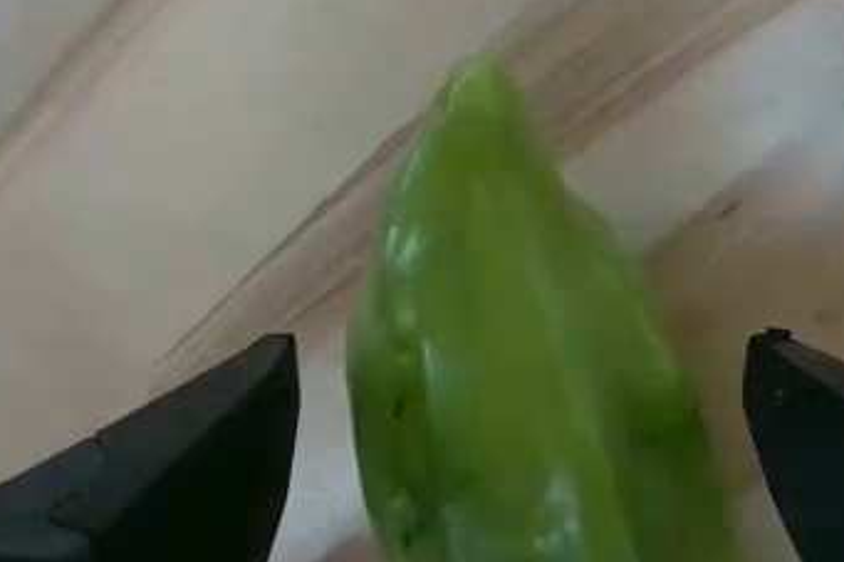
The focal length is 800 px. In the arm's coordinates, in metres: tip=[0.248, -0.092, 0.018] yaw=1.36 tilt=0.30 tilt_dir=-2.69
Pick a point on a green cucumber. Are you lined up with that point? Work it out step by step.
Green cucumber: at (506, 444)
Spot straight below the gripper: (527, 367)
Gap right in the image ~ 0.000 m
Gap up in the image ~ -0.004 m
Image right, in the arm's axes = (cos(yaw), sin(yaw)) = (cos(1.36), sin(1.36)) = (0.209, 0.978)
Image up, in the arm's axes = (-sin(yaw), cos(yaw)) = (-0.978, 0.209)
Move = gap right * image right + gap up * image up = 0.000 * (0.209, 0.978) + (-0.004) * (-0.978, 0.209) = (0.004, -0.001) m
New position = tip + move = (0.248, -0.092) + (0.004, -0.001) = (0.252, -0.093) m
Length of the move = sqrt(0.004**2 + (-0.001)**2) = 0.004 m
Lined up (within 0.02 m)? 0.004 < 0.02, so yes
